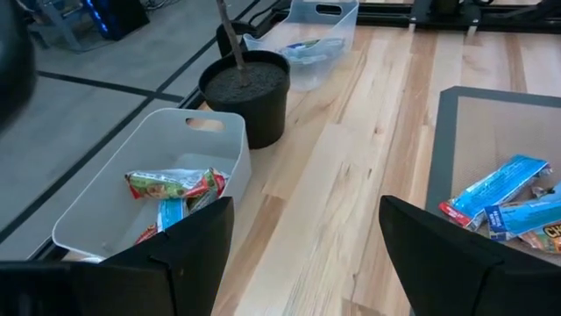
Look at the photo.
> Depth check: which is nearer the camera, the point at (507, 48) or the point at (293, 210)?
the point at (293, 210)
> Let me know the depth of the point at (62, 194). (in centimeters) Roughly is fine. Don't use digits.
one hundred fifty-eight centimetres
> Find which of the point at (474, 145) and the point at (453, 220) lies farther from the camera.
the point at (474, 145)
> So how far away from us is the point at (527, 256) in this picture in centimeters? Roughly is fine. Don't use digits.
six centimetres
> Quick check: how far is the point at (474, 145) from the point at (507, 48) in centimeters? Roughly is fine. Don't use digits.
twenty-six centimetres
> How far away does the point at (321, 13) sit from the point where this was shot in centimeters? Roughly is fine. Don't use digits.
sixty-one centimetres
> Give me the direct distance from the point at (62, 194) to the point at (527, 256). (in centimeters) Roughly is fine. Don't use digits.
two hundred centimetres
